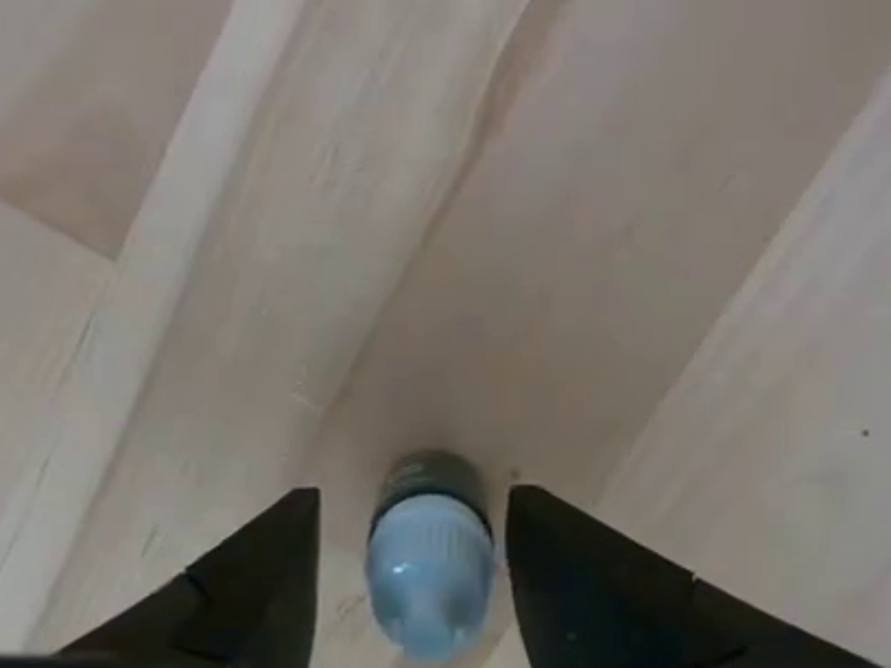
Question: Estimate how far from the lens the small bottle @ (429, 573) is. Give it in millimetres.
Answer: 94mm

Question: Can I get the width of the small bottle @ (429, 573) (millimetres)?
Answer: 18mm

